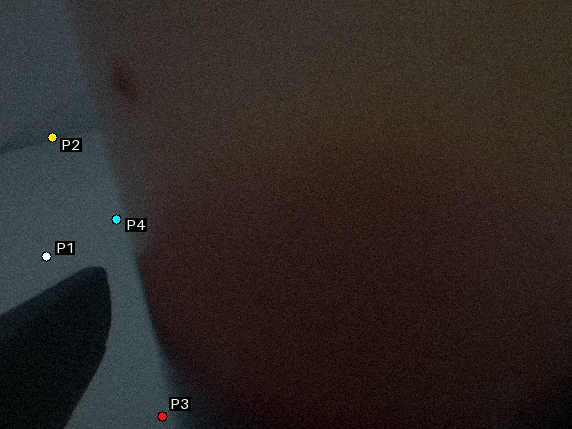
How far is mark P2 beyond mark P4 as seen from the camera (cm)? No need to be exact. 9 centimeters.
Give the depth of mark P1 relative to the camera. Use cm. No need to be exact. 21 centimeters.
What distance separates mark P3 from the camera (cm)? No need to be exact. 14 centimeters.
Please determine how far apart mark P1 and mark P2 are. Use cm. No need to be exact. 15 centimeters.
